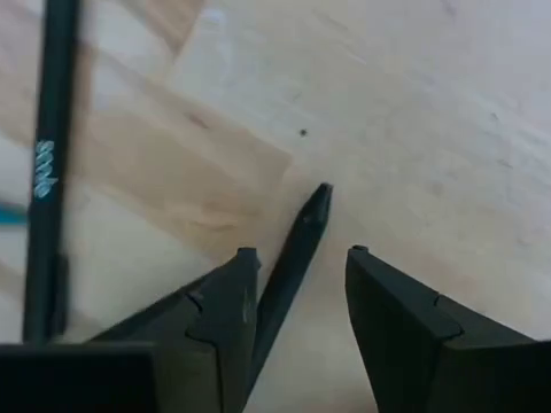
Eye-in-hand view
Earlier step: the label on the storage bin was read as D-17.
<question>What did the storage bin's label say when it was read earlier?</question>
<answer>The storage bin's label said D-17.</answer>
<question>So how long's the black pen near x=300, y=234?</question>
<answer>Around 6.2 cm.</answer>
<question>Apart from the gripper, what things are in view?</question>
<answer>There is a dark pointed pen-like stick, a black stick with pale lettering, and a bit of something teal, all on a light wooden surface.</answer>
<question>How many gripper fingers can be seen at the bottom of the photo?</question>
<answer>Two fingers</answer>
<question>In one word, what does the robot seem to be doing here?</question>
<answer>Grasping</answer>
